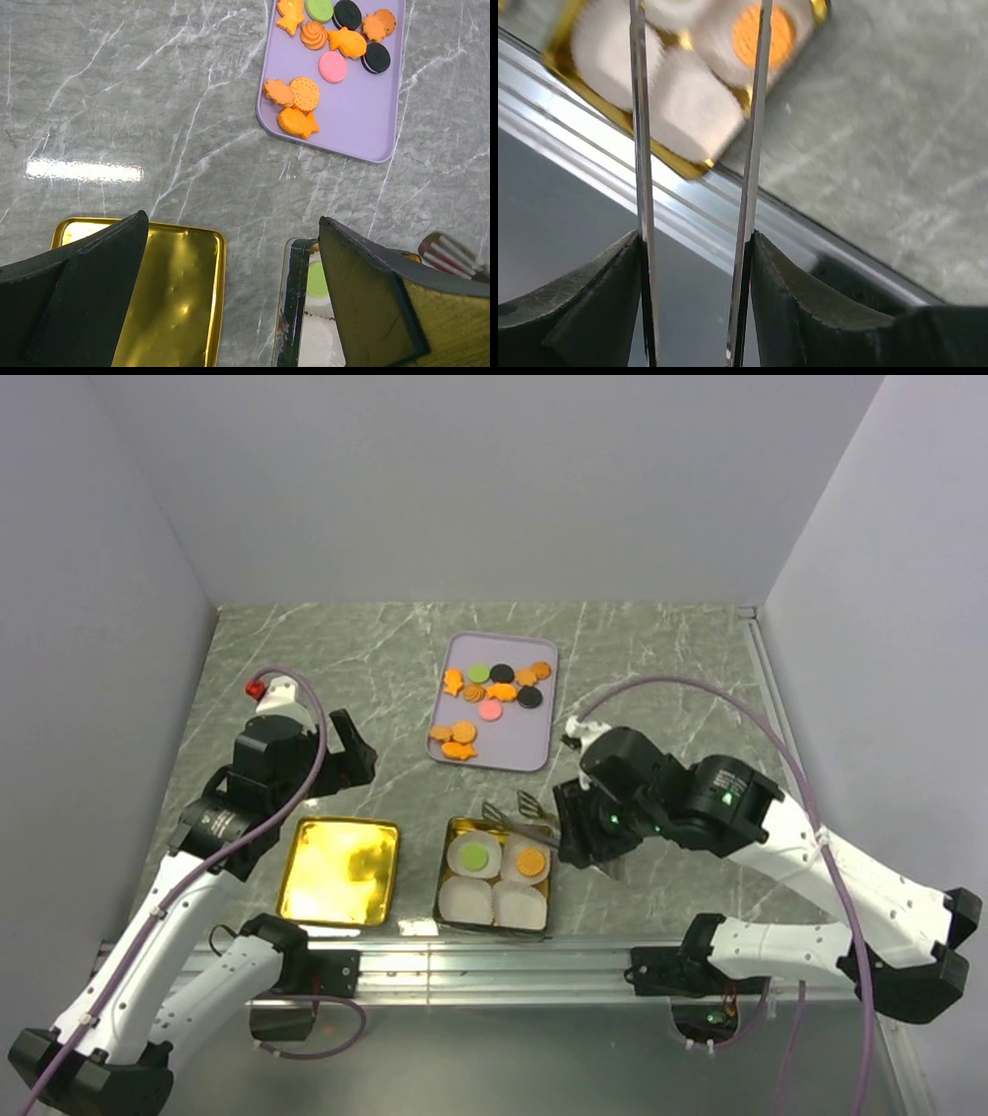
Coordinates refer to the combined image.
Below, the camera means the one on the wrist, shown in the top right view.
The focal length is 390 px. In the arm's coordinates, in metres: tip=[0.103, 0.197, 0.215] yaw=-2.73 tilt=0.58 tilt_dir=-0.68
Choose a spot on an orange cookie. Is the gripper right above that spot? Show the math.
Orange cookie: at (781, 49)
Going straight down, the gripper lands at: (776, 130)
Gap right in the image ≈ 0.002 m
Gap up in the image ≈ 0.067 m
Image right, in the arm's axes = (cos(yaw), sin(yaw)) = (cos(-2.73), sin(-2.73)) = (-0.916, -0.400)
Image up, in the arm's axes = (-sin(yaw), cos(yaw)) = (0.400, -0.916)
Move = gap right × image right + gap up × image up = 0.002 × (-0.916, -0.400) + 0.067 × (0.400, -0.916) = (0.025, -0.062) m
Target = tip + move = (0.103, 0.197) + (0.025, -0.062) = (0.128, 0.135) m
Length of the move = √(0.025² + (-0.062)²) = 0.067 m
Lined up (within 0.02 m)? 0.067 ≥ 0.02, so no
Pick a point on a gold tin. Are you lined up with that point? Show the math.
Gold tin: at (682, 163)
Going straight down, the gripper lands at: (776, 130)
Gap right in the image ≈ -0.075 m
Gap up in the image ≈ -0.027 m
Image right, in the arm's axes = (cos(yaw), sin(yaw)) = (cos(-2.73), sin(-2.73)) = (-0.916, -0.400)
Image up, in the arm's axes = (-sin(yaw), cos(yaw)) = (0.400, -0.916)
Move = gap right × image right + gap up × image up = -0.075 × (-0.916, -0.400) + (-0.027) × (0.400, -0.916) = (0.058, 0.055) m
Target = tip + move = (0.103, 0.197) + (0.058, 0.055) = (0.161, 0.252) m
Length of the move = √(0.058² + 0.055²) = 0.080 m
Lined up (within 0.02 m)? 0.080 ≥ 0.02, so no
